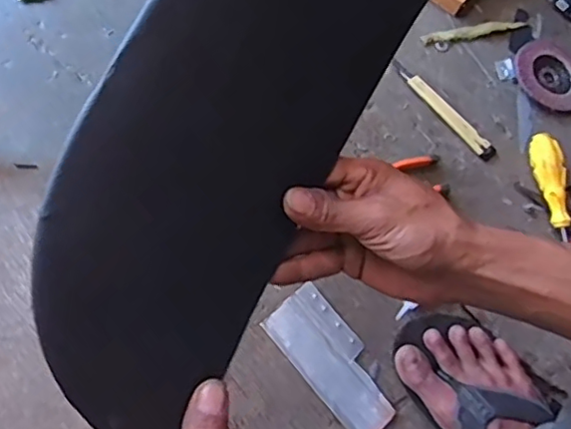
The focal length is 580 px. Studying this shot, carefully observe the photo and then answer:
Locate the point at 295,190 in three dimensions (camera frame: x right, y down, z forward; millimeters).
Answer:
(5, -18, 370)

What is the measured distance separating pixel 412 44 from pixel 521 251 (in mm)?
426

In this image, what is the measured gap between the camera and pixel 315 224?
0.376 meters

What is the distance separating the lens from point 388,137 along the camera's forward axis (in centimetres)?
70.4

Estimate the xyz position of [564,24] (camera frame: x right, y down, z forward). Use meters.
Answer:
(0.372, -0.258, 0.769)

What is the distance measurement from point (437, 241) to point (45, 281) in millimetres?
226

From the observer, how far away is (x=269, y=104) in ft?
1.190

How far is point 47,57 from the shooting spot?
0.680 meters

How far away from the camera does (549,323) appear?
396 mm

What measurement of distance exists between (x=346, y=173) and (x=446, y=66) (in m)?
0.413

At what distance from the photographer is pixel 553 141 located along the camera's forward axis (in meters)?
0.695

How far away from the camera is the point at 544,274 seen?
0.378 metres

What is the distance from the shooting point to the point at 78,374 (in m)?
0.315

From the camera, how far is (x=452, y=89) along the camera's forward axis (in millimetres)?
727

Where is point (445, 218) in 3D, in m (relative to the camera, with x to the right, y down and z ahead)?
(0.099, -0.001, 0.376)

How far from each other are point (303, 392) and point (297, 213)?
31.8 cm
